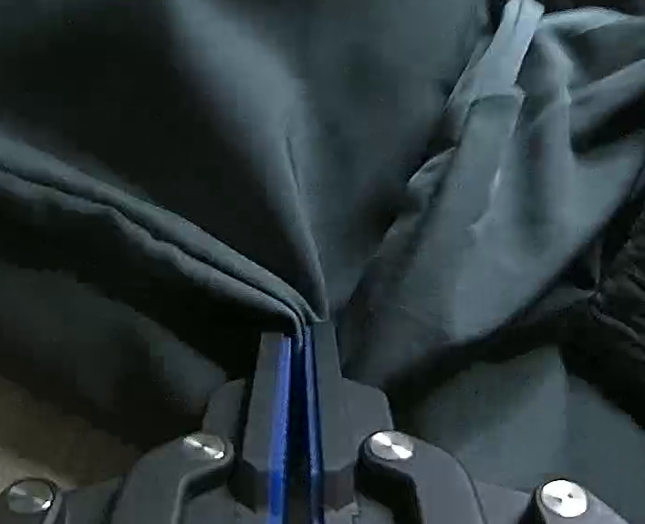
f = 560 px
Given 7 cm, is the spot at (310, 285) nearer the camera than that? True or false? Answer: false
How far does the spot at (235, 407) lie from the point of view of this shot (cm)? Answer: around 9.0 cm
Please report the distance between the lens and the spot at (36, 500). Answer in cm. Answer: around 6.3 cm
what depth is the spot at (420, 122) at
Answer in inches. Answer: around 5.4 in
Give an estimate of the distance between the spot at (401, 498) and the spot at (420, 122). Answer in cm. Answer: around 9.4 cm
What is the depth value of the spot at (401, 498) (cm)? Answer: around 7.3 cm
